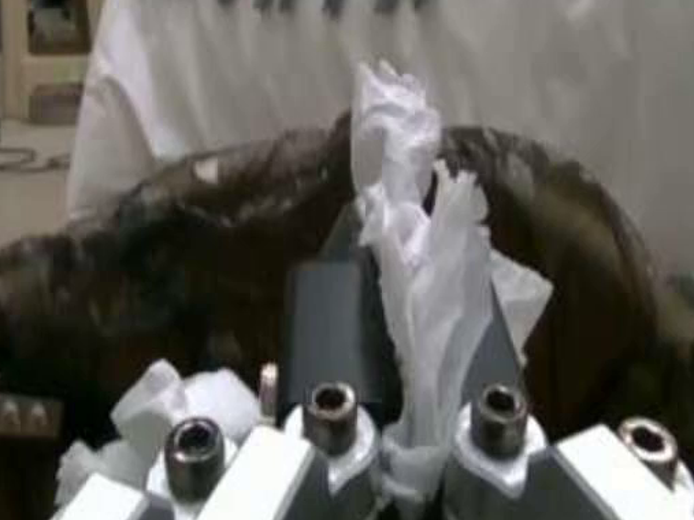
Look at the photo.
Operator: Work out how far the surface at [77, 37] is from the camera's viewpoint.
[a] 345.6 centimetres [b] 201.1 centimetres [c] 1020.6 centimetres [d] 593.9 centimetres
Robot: b
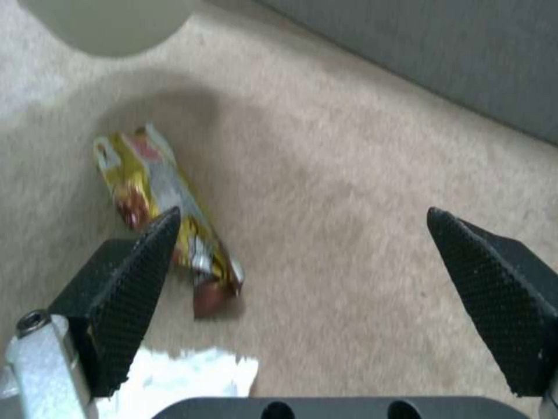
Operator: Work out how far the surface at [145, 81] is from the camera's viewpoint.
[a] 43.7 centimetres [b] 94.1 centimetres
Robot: a
